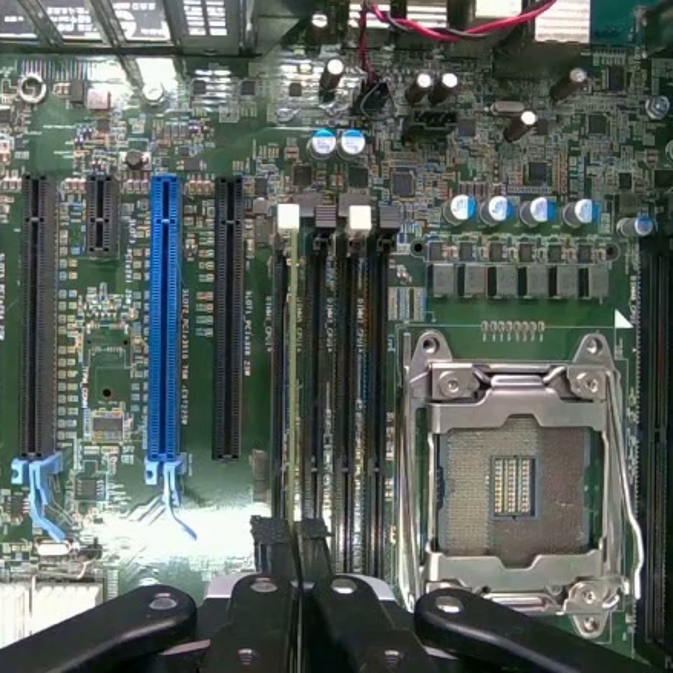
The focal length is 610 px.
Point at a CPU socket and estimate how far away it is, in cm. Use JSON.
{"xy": [515, 508], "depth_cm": 20.1}
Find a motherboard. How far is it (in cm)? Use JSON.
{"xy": [167, 301], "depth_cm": 19.5}
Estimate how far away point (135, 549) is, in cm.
19.9
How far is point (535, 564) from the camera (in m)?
0.199
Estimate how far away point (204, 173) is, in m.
0.202
